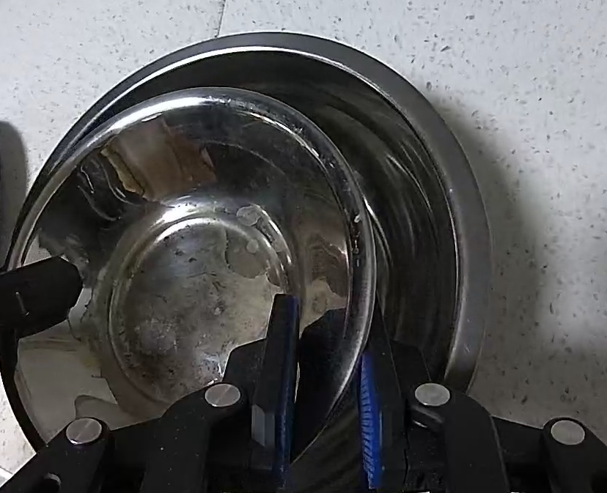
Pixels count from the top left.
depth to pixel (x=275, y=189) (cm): 15
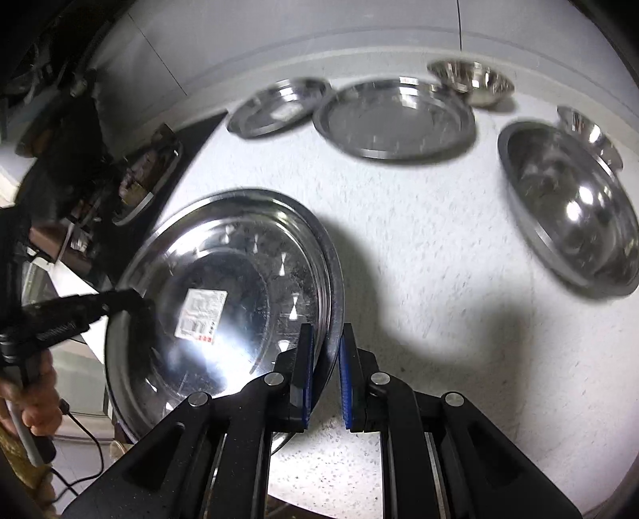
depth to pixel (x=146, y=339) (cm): 16
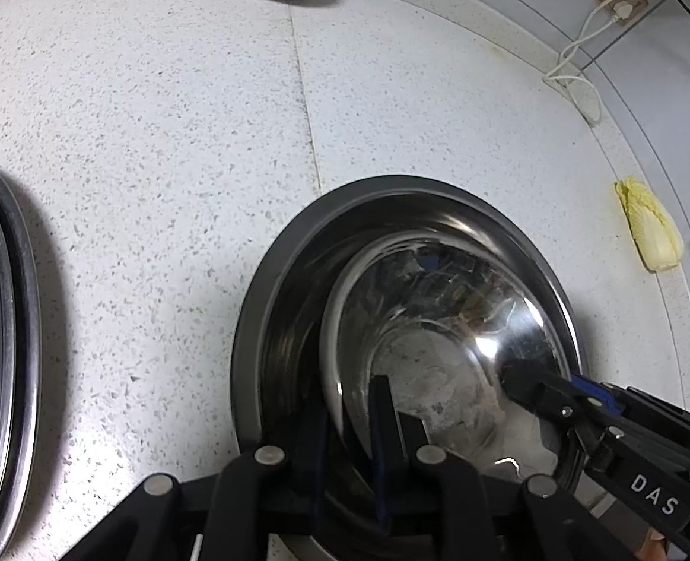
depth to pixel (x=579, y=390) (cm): 14
